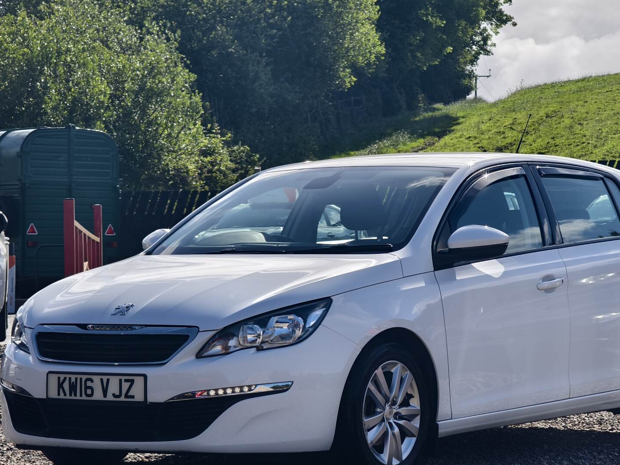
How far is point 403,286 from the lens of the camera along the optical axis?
18.9 ft

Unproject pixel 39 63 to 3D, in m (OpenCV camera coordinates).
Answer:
(-7.27, -4.54, 32.01)

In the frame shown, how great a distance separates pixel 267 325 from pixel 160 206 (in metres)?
22.5

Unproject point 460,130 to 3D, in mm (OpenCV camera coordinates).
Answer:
(7313, -4928, 57054)

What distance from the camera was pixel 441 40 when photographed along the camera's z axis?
62764 millimetres

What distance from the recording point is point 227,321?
5.23 m

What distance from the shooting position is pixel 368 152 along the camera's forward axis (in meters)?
51.1

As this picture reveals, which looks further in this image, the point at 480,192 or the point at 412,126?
the point at 412,126

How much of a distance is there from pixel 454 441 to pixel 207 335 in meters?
2.39

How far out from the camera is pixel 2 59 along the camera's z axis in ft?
104

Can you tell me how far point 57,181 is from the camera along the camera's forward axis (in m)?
23.1

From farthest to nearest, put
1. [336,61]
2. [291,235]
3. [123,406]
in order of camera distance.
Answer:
[336,61] → [291,235] → [123,406]

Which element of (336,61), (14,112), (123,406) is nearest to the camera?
(123,406)

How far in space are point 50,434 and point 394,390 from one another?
1625 millimetres

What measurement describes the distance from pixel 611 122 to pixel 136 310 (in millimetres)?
50969

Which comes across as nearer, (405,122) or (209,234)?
(209,234)

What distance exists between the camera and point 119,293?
5.62 meters

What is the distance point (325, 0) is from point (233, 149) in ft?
33.4

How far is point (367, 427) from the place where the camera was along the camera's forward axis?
18.0 feet

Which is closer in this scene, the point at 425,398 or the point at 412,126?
the point at 425,398

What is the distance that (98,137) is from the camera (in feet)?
78.2

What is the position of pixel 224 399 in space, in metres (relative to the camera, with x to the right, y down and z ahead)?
(-0.37, 0.73, 5.22)

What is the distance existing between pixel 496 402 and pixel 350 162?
5.53ft
